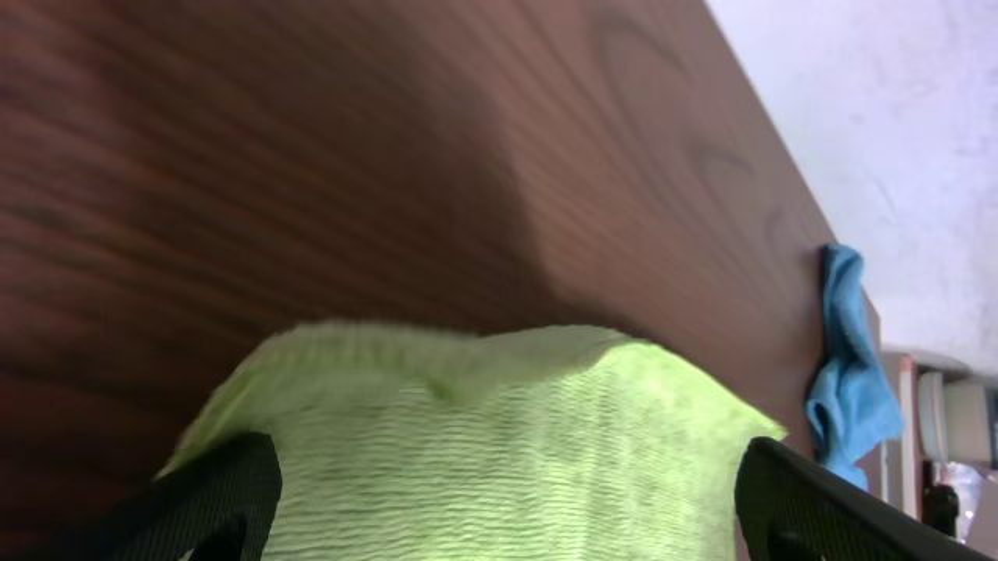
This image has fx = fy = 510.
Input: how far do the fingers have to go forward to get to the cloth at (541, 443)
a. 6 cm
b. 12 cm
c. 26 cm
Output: a. 6 cm
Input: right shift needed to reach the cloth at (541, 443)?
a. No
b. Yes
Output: b. Yes
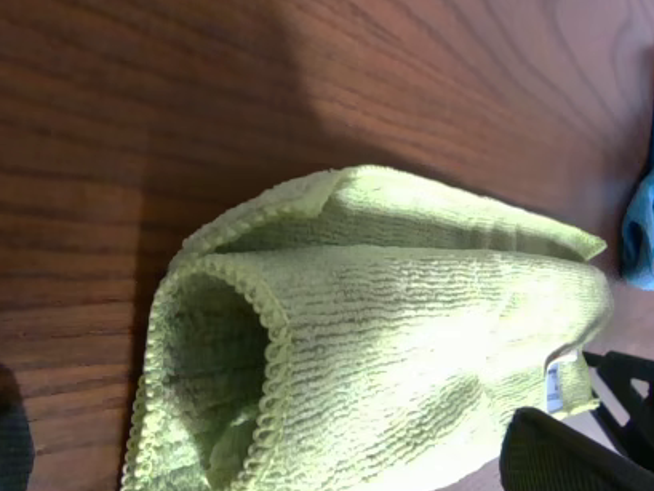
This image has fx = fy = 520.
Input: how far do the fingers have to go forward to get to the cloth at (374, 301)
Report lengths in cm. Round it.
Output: 3 cm
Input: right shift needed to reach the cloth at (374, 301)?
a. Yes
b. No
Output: a. Yes
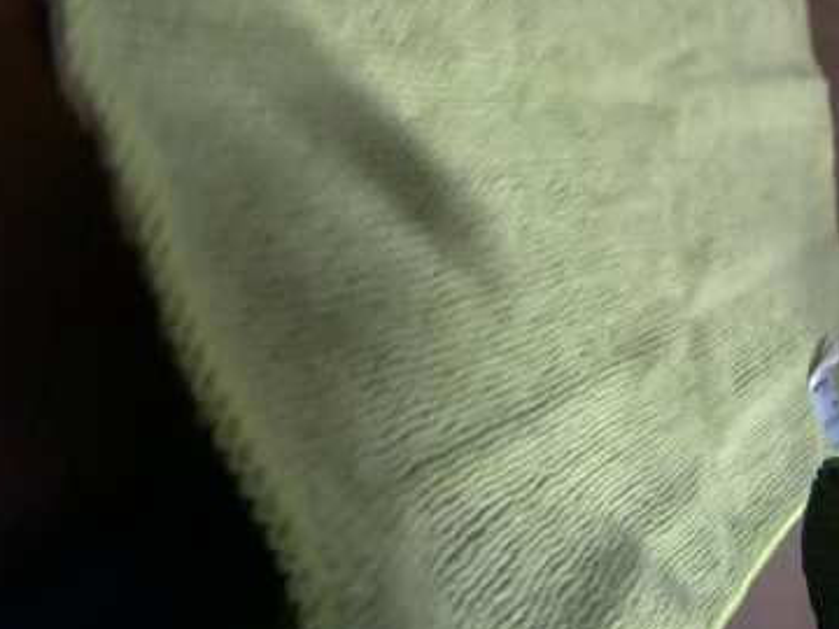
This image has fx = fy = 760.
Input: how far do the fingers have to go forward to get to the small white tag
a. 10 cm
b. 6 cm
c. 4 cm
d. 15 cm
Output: d. 15 cm
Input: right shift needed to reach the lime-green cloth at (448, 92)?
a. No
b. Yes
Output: a. No
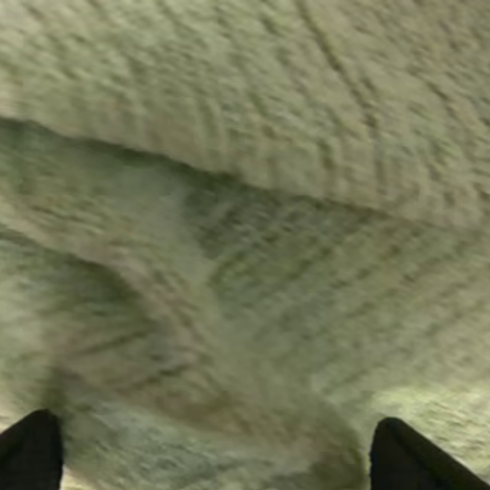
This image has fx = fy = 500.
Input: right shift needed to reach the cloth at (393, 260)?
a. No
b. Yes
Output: b. Yes
